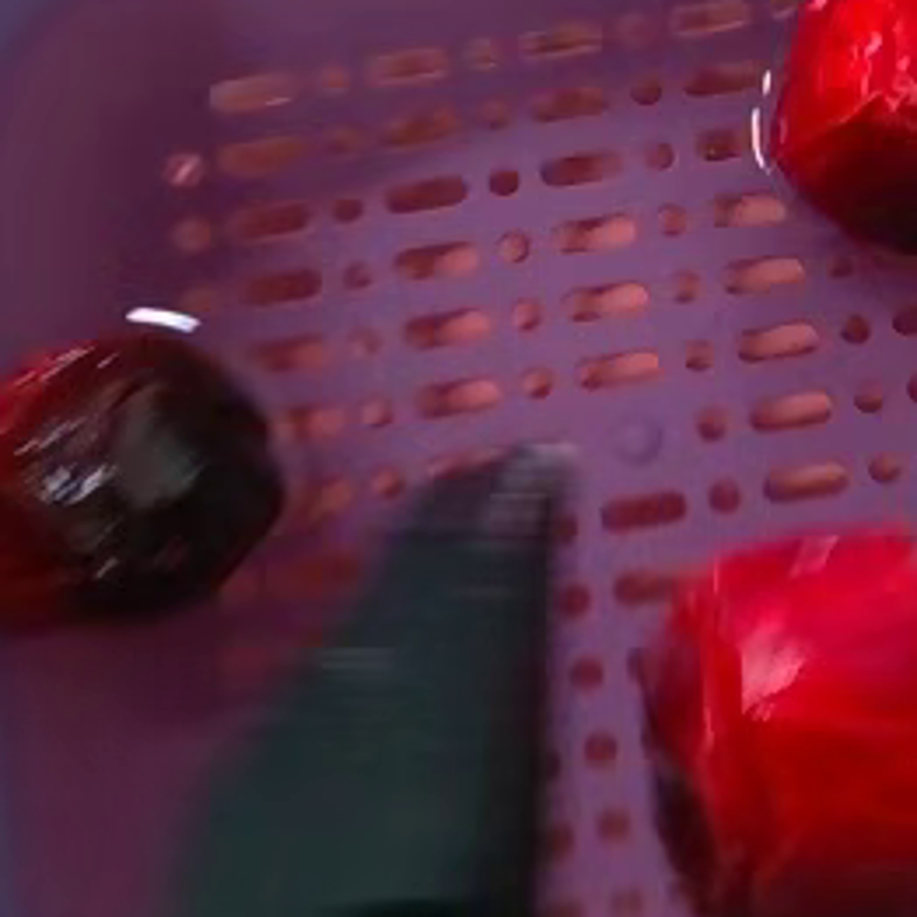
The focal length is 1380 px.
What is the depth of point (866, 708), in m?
0.07
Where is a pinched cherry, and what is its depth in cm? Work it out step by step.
Position in the image: (103, 488)
Endpoints: (61, 352), (127, 617)
Apparent size = √((127 − 61)² + (617 − 352)²) = 273 px
Physical size ≈ 2.6 cm
Distance = focal length × physical size ÷ apparent size = 1380 × 2.6 ÷ 273 = 13.1 cm
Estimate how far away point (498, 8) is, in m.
0.16
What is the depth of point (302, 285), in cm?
15.5
